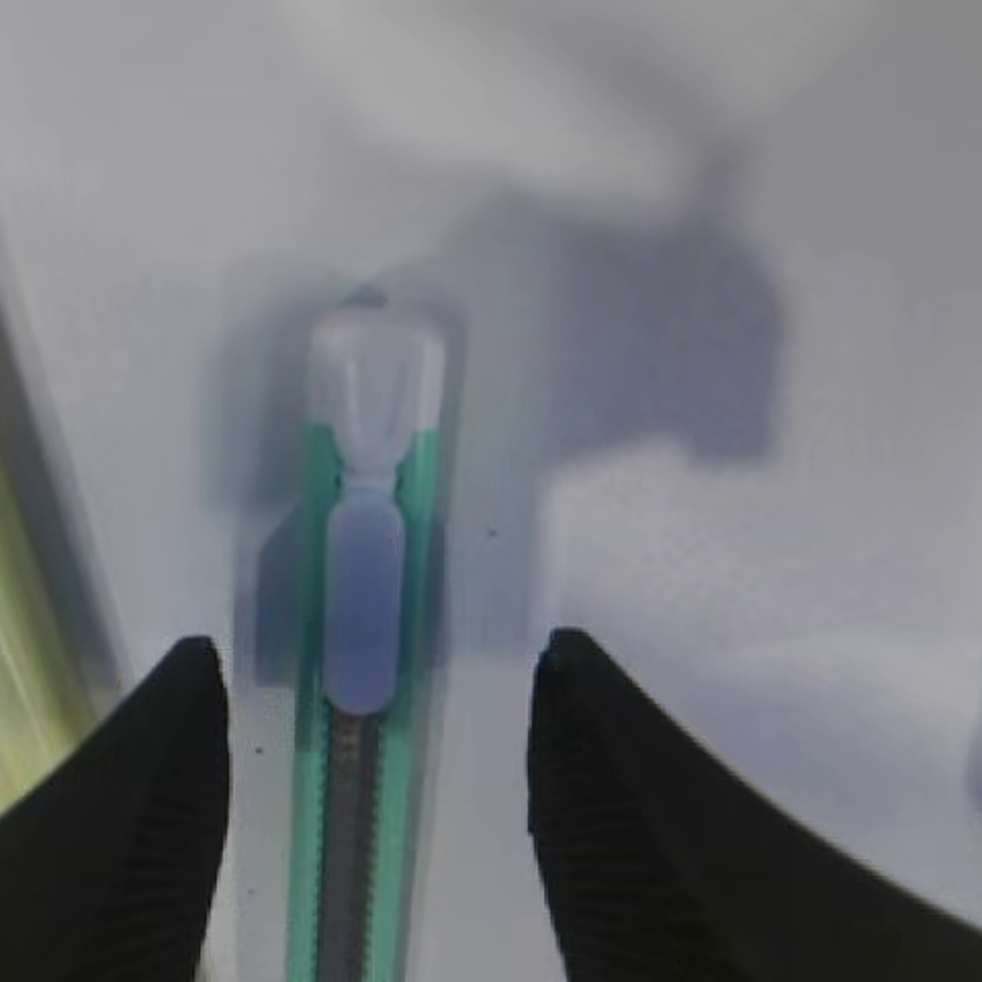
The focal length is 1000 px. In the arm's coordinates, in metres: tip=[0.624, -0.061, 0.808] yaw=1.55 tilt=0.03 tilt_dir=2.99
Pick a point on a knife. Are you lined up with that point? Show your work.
Knife: at (375, 676)
Spot straight below the gripper: (373, 663)
Error right in the image ≈ 0.000 m
Error up in the image ≈ -0.001 m
Image right, in the arm's axes = (cos(yaw), sin(yaw)) = (cos(1.55), sin(1.55)) = (0.021, 1.000)
Image up, in the arm's axes = (-sin(yaw), cos(yaw)) = (-1.000, 0.021)
Move = error right × image right + error up × image up = 0.000 × (0.021, 1.000) + (-0.001) × (-1.000, 0.021) = (0.001, 0.000) m
New position = tip + move = (0.624, -0.061) + (0.001, 0.000) = (0.625, -0.061) m
Distance to move = √(0.001² + 0.000²) = 0.001 m
Lined up (within 0.02 m)? 0.001 < 0.02, so yes
